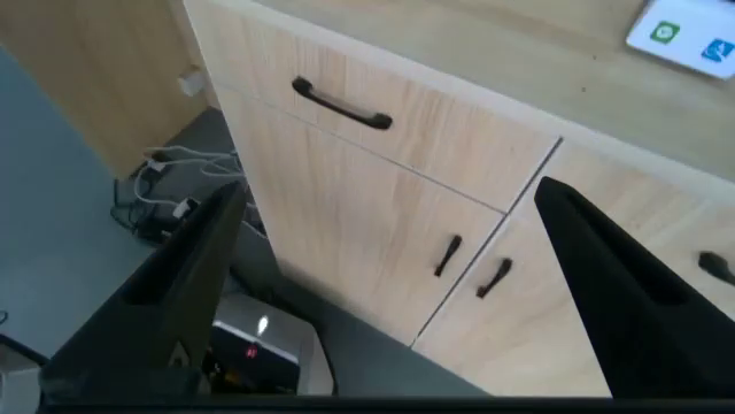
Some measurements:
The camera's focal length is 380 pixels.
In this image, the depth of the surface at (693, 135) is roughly 30.9 cm.
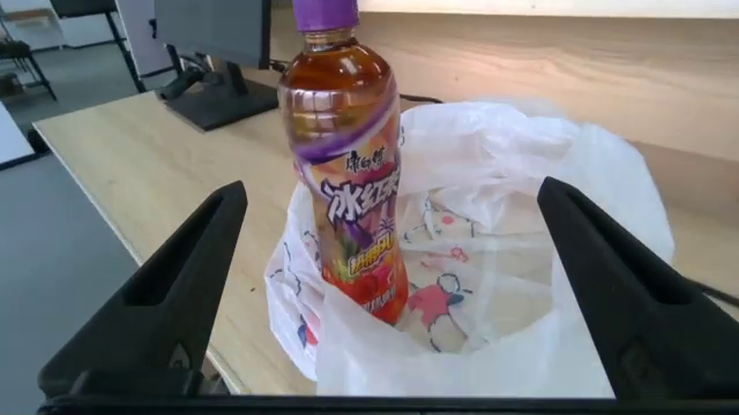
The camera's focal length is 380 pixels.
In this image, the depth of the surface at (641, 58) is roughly 39.4 cm.
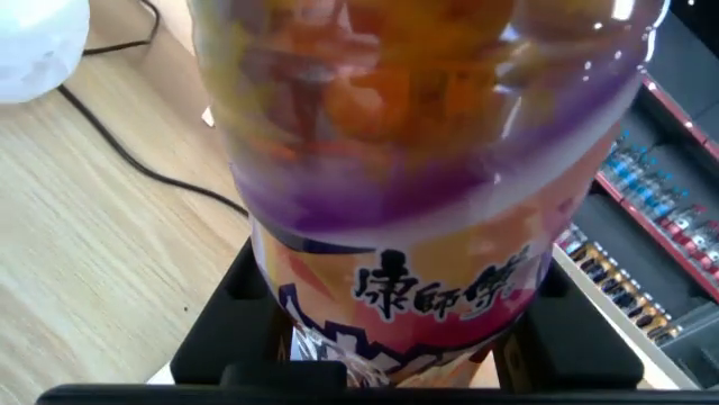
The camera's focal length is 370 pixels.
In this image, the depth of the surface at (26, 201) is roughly 23.9 cm.
